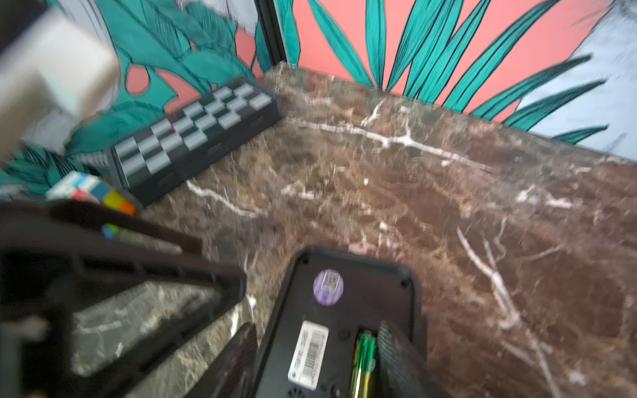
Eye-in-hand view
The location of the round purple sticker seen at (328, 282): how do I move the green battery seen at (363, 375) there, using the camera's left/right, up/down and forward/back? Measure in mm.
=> Left 19 mm, up 41 mm, forward 35 mm.
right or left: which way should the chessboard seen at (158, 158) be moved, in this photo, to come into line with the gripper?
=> Right.
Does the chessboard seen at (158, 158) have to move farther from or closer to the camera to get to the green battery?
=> Closer.
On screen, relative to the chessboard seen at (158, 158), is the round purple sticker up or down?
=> Down.
